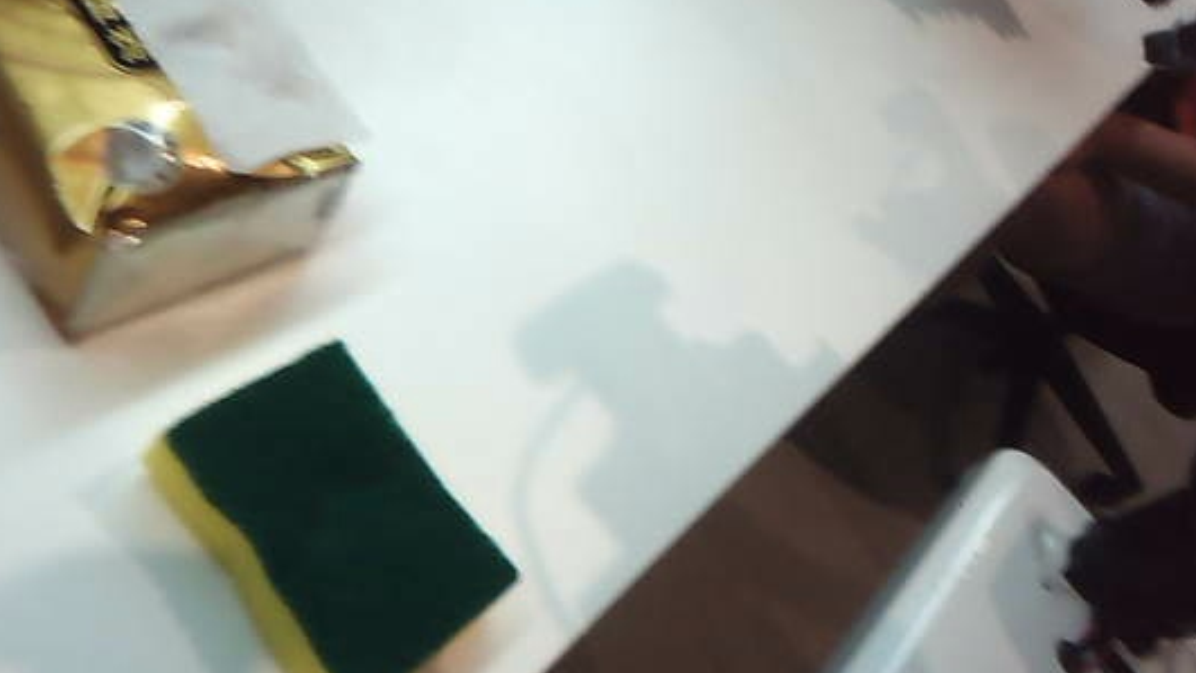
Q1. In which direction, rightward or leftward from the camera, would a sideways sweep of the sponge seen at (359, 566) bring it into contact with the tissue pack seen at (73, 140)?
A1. Leftward.

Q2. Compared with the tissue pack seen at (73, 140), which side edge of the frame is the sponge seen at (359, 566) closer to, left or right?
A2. Right.

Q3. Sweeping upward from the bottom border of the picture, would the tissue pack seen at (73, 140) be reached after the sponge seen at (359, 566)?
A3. Yes.

